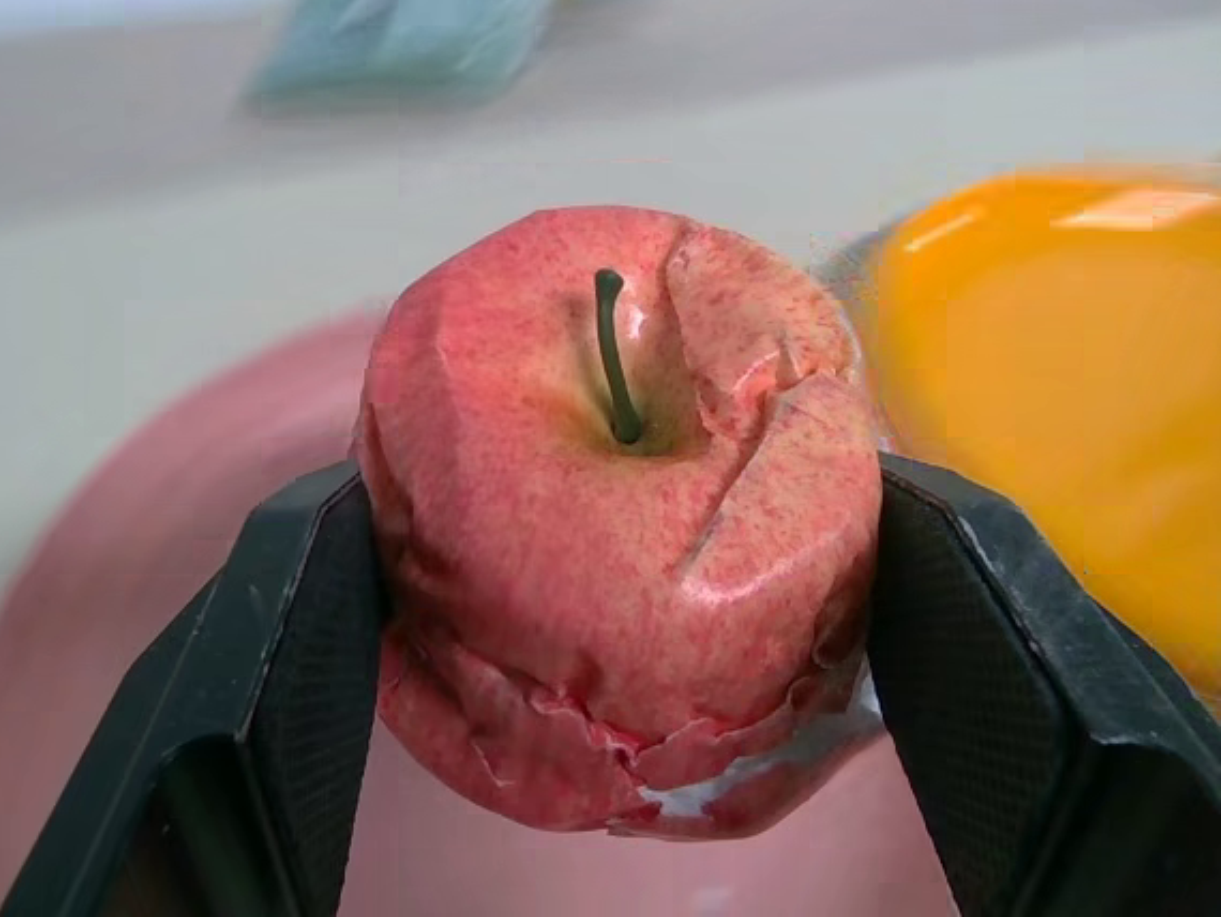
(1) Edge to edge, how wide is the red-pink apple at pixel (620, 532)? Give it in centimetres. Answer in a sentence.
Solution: A grasp on the red-pink apple at pixel (620, 532) requires a jaw opening of about 5.1 cm.
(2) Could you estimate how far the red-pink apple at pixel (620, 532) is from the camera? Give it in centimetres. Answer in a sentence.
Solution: The distance between the lens and the red-pink apple at pixel (620, 532) is 7.5 cm.
